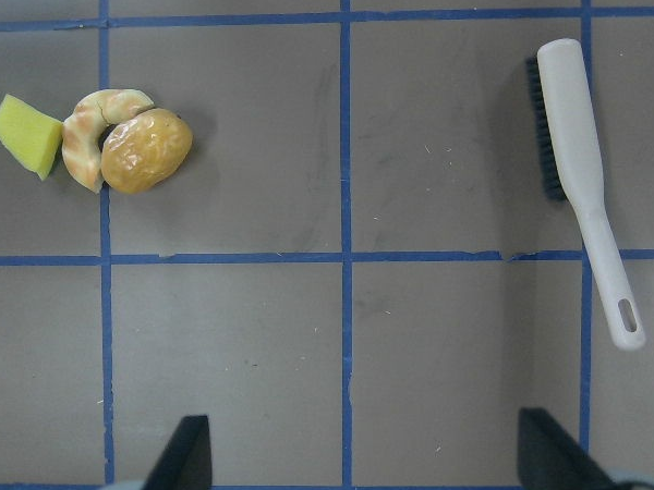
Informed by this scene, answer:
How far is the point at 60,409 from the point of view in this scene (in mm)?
518

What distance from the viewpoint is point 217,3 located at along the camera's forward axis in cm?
49.8

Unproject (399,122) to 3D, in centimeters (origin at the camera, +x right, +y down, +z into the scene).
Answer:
(7.1, -12.1, 49.9)

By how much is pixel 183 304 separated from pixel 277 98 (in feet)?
0.745

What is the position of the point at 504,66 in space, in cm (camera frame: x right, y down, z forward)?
(17.3, -17.5, 49.6)

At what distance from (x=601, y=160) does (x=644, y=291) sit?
0.149 meters

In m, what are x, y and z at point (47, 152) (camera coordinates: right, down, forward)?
(-0.271, -0.089, 0.487)

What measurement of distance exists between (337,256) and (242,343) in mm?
130

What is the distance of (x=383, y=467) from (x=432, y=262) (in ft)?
0.700

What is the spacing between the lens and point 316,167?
1.650ft

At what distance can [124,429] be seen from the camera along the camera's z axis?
51.7cm

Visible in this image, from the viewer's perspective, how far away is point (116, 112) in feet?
1.605

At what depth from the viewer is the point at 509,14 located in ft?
1.618

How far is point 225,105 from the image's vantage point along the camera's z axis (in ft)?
1.651

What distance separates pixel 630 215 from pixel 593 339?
0.419 ft

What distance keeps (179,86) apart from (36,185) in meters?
0.178

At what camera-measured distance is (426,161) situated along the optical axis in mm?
501

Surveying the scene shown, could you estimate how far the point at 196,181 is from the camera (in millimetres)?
508
